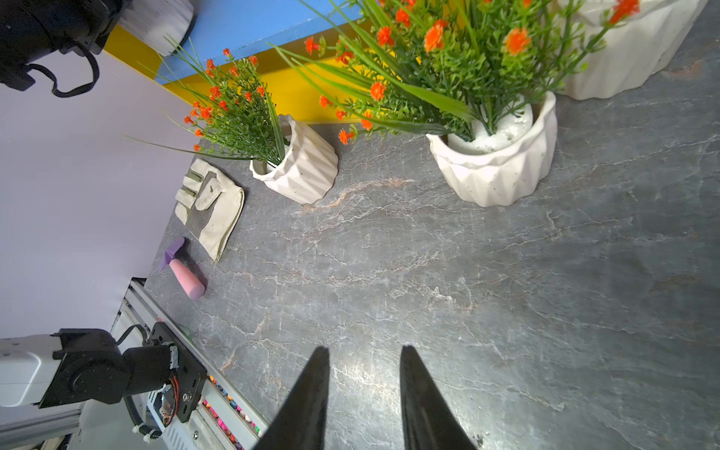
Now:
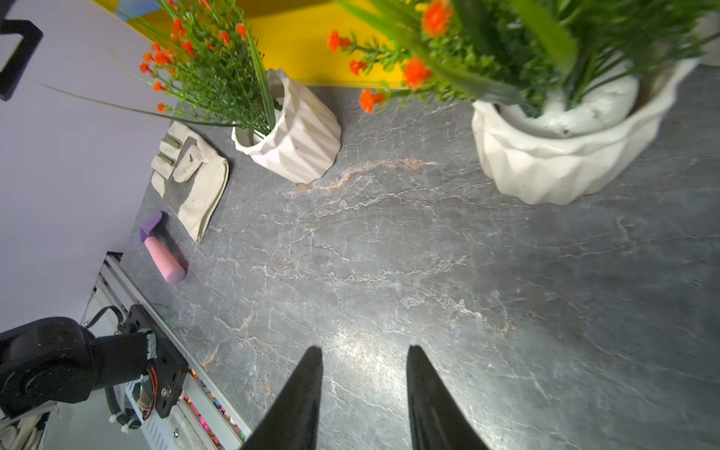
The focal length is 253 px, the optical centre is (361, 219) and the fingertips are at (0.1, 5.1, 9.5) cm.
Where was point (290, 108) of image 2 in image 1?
[296, 143]
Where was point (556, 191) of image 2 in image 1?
[493, 193]
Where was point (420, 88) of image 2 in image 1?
[374, 130]
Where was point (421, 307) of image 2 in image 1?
[405, 297]
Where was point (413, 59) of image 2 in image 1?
[371, 111]
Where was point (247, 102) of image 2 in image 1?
[263, 141]
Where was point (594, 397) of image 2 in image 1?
[538, 353]
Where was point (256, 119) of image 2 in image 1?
[270, 153]
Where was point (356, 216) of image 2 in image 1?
[352, 227]
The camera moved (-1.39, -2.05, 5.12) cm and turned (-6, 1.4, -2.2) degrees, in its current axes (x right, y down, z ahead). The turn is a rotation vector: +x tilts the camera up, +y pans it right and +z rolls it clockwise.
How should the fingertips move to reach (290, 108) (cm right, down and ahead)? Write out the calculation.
Match in image 1: (296, 143)
Lens distortion: small
Corrected for the turn = (296, 143) rotated by (6, -1.4, 2.2) degrees = (290, 110)
Disparity in y = 110 - 108 = 2 px, too small to triangulate
Depth by eye ≈ 22.8 cm
Right of the camera ≈ -6.4 cm
Down from the camera ≈ -9.3 cm
From the fingertips = (right, down, depth) - fingertips = (-6.4, -9.3, 22.8) - (0.1, 5.1, 9.5) = (-6.5, -14.4, 13.3) cm
If I closed now, would that point be between the fingertips? no
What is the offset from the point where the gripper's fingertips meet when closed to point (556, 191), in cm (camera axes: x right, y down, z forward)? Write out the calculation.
Match in image 1: (493, 193)
Lens distortion: small
Corrected for the turn = (493, 193) rotated by (6, -1.4, 2.2) degrees = (489, 171)
Disparity in x = 489 - 556 = -67 px
Pixels from centre = 489 - 361 = 128 px
Depth = (focal length * move right - pixels from centre * move ahead) / disparity = (253 * (-1.39) - 128 * 5.12) / (-67) = (-351.67 - 655.36) / (-67) = -1007.03 / (-67) = 15.0 cm
Right of the camera ≈ 11.6 cm
Down from the camera ≈ -1.5 cm
From the fingertips = (right, down, depth) - fingertips = (11.6, -1.5, 15.0) - (0.1, 5.1, 9.5) = (11.5, -6.6, 5.5) cm
If I closed now, would that point be between the fingertips? no
